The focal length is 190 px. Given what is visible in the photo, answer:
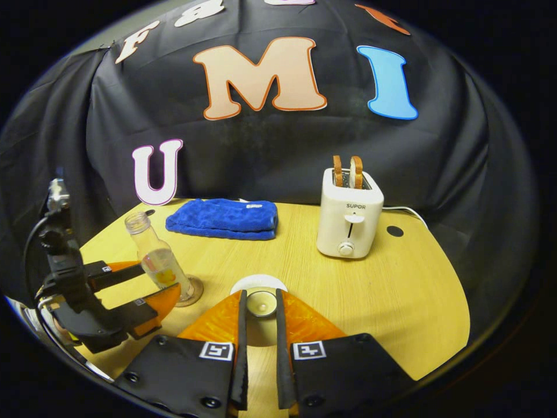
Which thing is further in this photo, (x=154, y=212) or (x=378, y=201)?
(x=154, y=212)

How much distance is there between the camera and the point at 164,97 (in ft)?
1.591

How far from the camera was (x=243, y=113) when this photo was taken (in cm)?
51.9

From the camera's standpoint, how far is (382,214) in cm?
56.6

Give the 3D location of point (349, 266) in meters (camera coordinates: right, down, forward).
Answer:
(0.160, 0.142, 0.374)

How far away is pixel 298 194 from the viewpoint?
65.0cm

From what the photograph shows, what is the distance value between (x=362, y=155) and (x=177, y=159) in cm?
69.7

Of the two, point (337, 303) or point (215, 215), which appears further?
point (215, 215)

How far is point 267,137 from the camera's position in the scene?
0.564 metres

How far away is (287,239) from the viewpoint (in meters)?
0.483

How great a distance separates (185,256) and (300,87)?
62.7 cm

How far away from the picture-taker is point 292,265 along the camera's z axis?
0.392 m

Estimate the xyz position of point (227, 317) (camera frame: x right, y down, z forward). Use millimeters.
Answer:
(-31, 79, 97)

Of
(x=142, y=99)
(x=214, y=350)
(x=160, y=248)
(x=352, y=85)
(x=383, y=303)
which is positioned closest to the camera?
(x=214, y=350)

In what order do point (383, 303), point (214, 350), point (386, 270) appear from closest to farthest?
point (214, 350), point (383, 303), point (386, 270)

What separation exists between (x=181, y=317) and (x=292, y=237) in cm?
34.8

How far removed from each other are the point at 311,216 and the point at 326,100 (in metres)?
0.419

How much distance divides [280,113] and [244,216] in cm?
37.8

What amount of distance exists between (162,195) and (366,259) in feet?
2.540

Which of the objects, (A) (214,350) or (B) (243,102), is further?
(B) (243,102)

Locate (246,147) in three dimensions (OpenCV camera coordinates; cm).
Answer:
(-10.6, -24.0, 59.8)

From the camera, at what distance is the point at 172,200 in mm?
753

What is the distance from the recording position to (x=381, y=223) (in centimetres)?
51.8
